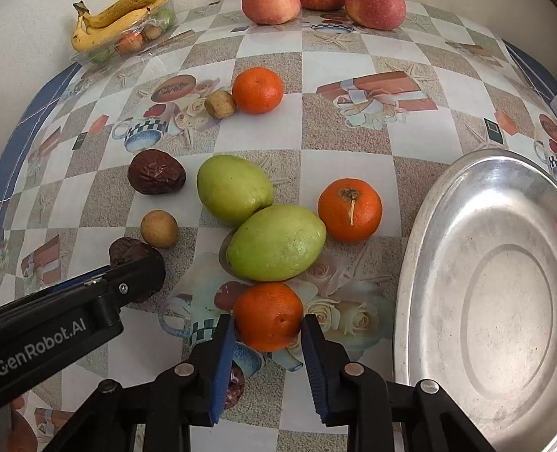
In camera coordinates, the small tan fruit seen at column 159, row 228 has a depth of 145 millimetres.
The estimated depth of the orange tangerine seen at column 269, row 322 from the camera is 111 millimetres.
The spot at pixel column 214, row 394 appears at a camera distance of 63 millimetres.
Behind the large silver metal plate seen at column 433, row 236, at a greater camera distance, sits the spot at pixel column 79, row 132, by 109 millimetres.
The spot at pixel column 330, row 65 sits 198 millimetres from the camera.
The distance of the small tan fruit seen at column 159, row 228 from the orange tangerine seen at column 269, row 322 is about 88 millimetres.
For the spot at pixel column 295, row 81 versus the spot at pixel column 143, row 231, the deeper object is the spot at pixel column 295, row 81.
